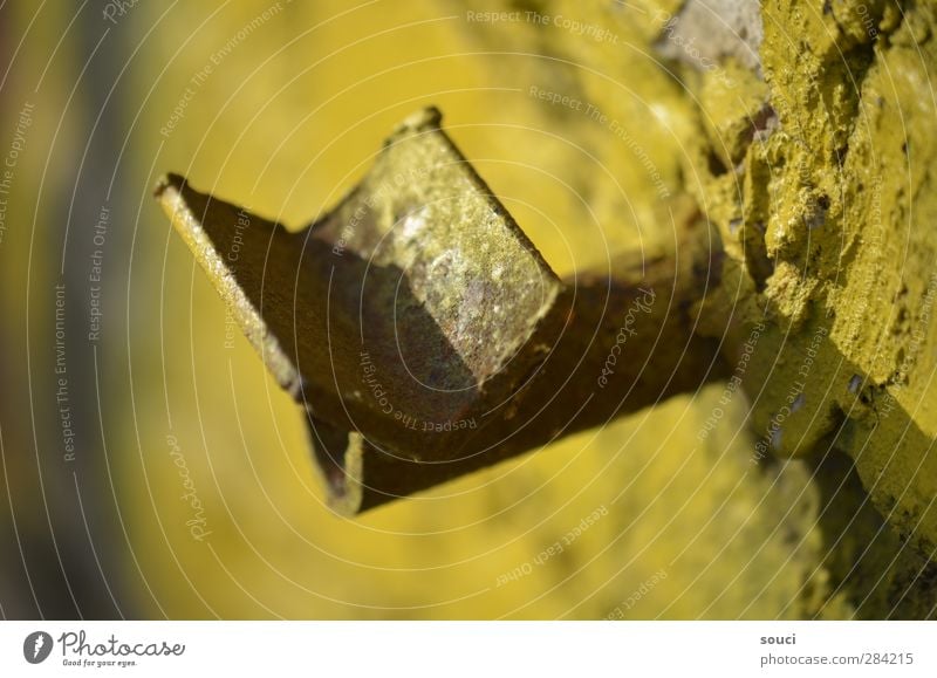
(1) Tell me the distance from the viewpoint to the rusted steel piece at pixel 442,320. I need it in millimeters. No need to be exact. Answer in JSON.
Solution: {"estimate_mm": 207}
